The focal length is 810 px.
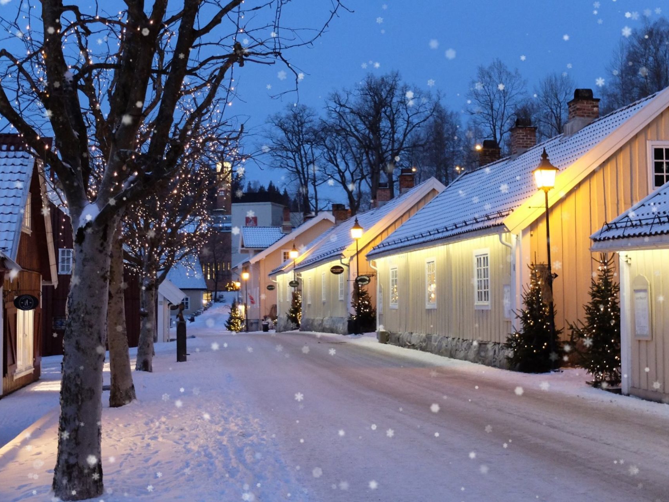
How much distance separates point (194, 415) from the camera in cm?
1157

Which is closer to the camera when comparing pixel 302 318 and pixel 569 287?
pixel 569 287

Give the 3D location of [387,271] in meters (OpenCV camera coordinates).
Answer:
(1.86, 0.72, 28.84)

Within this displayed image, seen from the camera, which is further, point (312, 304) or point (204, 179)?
point (312, 304)

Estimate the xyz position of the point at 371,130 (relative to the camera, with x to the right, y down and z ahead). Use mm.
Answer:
(2151, -7063, 47442)

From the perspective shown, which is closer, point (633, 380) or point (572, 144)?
point (633, 380)

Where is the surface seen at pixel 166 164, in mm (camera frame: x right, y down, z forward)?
(-1429, -733, 6894)

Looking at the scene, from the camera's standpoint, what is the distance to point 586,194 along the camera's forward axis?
17.9 meters

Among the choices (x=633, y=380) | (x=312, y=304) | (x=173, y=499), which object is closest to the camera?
(x=173, y=499)

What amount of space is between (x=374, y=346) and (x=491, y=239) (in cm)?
803

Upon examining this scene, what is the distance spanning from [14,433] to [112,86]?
5.56 m

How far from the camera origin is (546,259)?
17.5 metres

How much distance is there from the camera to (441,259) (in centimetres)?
2275

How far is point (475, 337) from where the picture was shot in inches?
784

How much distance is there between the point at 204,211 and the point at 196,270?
2208 inches

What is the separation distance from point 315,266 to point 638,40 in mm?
20709

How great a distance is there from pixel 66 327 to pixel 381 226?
27.1 m

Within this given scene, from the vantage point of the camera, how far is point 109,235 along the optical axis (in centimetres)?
698

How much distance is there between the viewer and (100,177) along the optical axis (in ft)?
54.4

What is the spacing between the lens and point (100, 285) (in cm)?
686

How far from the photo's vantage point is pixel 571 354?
1690 centimetres

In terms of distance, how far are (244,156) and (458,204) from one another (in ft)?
36.6

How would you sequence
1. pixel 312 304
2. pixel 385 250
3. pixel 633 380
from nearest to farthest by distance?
pixel 633 380
pixel 385 250
pixel 312 304
